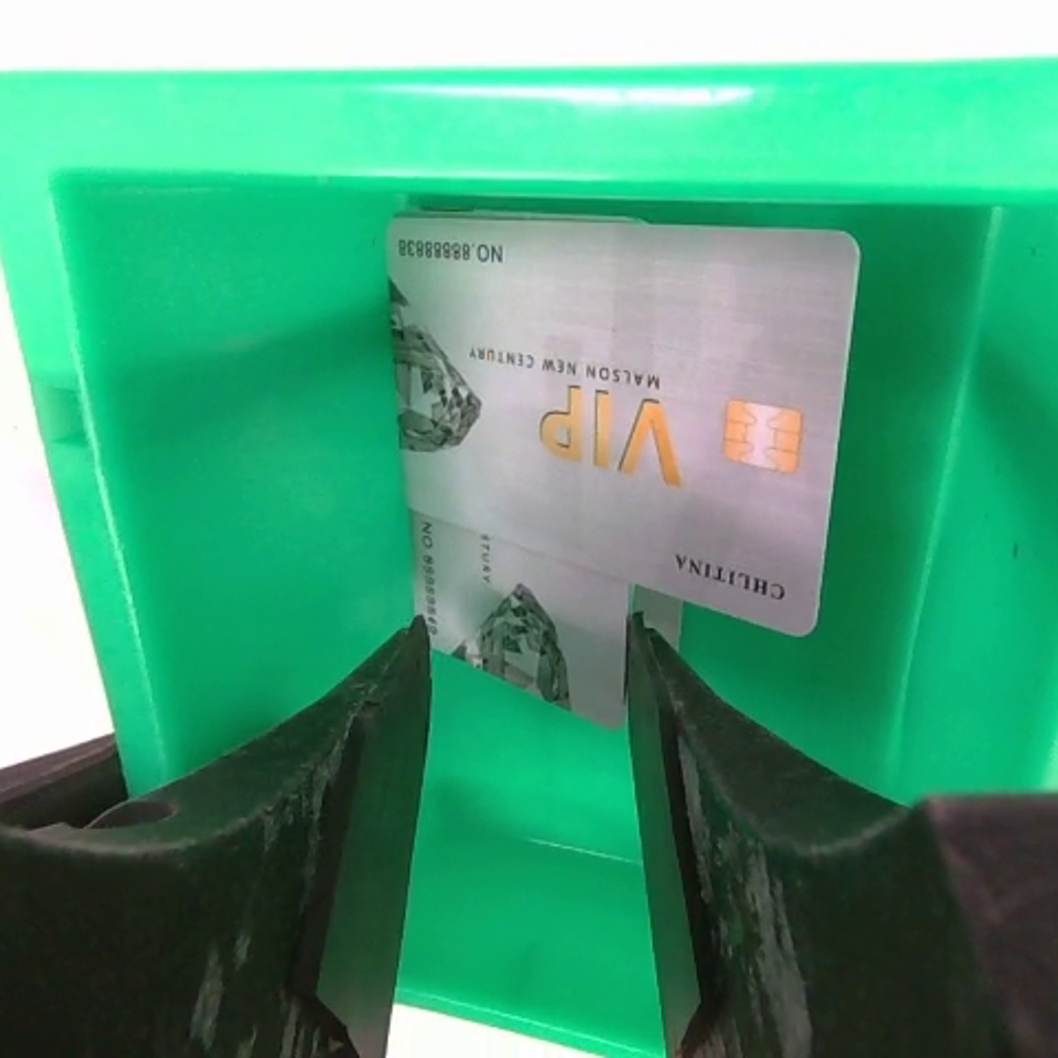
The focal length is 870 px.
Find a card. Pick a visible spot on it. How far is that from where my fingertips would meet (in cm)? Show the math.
Where the fingertips would meet: at (525, 648), depth ≈ 14.9 cm
Card: at (622, 391), depth ≈ 13.4 cm
Forward = object depth - fingertip depth = 13.4 - 14.9 = -1.5 cm
Right of the fingertips ≈ 1.6 cm
Down from the fingertips ≈ -4.2 cm
Straight-line distance = √(forward² + right² + down²) = √((-1.5)² + 1.6² + (-4.2)²) = 4.7 cm
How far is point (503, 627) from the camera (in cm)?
16.3
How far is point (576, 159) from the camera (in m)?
0.076
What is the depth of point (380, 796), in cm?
10.7
